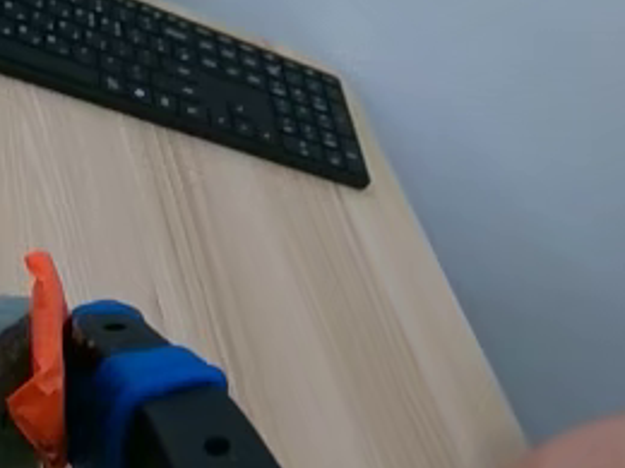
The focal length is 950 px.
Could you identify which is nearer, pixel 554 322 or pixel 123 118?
pixel 123 118

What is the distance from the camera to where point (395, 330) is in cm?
60.9

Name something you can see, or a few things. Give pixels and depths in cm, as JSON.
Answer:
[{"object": "black keyboard", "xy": [70, 30], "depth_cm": 59.7}]

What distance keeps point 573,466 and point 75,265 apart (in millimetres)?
280

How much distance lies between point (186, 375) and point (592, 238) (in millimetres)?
756

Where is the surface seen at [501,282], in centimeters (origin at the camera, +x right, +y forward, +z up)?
(16.0, 85.7, -4.4)

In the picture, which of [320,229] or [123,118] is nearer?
[123,118]

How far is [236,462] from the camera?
0.09 meters

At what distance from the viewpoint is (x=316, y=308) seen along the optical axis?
57.5 centimetres

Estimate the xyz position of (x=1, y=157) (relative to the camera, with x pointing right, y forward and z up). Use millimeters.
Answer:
(-169, 498, 42)

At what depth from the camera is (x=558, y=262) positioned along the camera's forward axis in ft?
2.73

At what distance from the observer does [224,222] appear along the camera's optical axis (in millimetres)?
579

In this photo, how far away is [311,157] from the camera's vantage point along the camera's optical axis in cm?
67.4

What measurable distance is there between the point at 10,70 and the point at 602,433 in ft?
1.27

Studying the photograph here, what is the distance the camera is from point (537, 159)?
0.81 meters

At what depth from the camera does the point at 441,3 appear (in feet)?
2.56

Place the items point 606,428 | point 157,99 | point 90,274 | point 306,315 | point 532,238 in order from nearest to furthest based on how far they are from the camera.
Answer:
point 90,274, point 606,428, point 306,315, point 157,99, point 532,238

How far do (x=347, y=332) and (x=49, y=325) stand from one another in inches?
18.32
